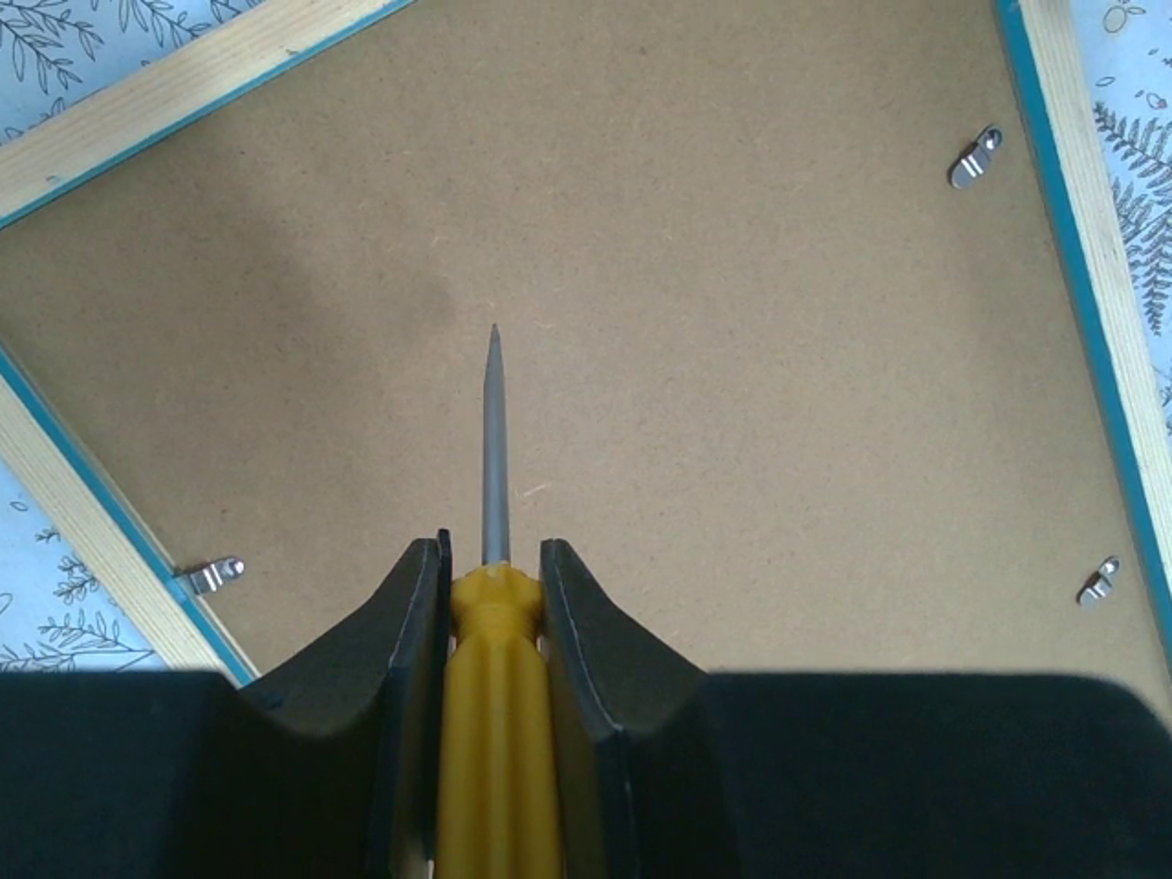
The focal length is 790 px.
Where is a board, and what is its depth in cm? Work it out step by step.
Position in the image: (608, 275)
Edges: (21, 368), (1086, 368)
Apparent size = 1086 - 21 = 1065 px
Physical size ≈ 35.4 cm
Distance = focal length × physical size / apparent size = 790 × 35.4 / 1065 = 26.3 cm
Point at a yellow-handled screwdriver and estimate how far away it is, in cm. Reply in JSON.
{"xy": [495, 660], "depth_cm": 10.6}
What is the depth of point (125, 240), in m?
0.220
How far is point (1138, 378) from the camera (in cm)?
29.1
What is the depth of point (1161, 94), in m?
0.272
